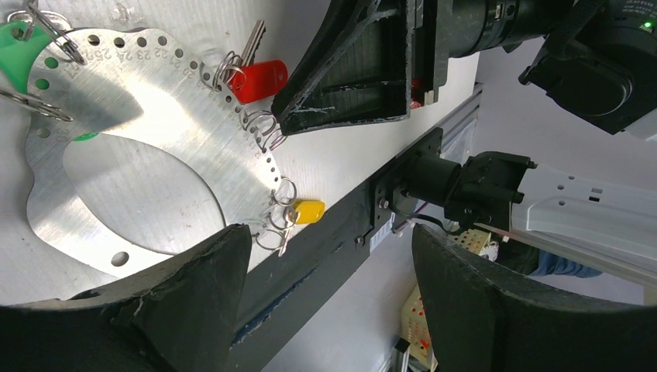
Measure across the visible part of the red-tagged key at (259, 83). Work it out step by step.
Physical span: about 2.2 cm
Edges: (255, 63), (263, 98)
Span in the image = sqrt((263 - 255)^2 + (98 - 63)^2) = 36 px
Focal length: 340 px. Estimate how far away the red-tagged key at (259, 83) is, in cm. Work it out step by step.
Distance from the camera = focal length * physical span / span in the image = 340 * 2.2 / 36 = 20.8 cm
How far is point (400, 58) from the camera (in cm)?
19.7
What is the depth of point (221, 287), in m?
0.11
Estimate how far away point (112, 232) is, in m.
0.17
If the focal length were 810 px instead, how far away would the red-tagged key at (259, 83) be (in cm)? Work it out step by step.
Distance from the camera = focal length * physical span / span in the image = 810 * 2.2 / 36 = 49.5 cm
